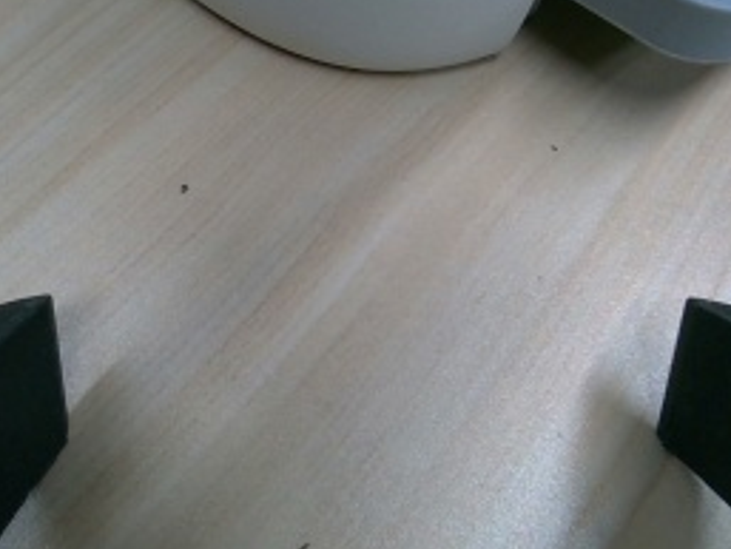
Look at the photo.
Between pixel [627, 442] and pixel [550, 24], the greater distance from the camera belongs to pixel [550, 24].
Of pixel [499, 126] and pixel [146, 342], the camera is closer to pixel [146, 342].
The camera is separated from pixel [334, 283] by 10.8 centimetres.
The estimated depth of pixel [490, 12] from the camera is 11.9 centimetres.
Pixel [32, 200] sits 11.0 centimetres from the camera.
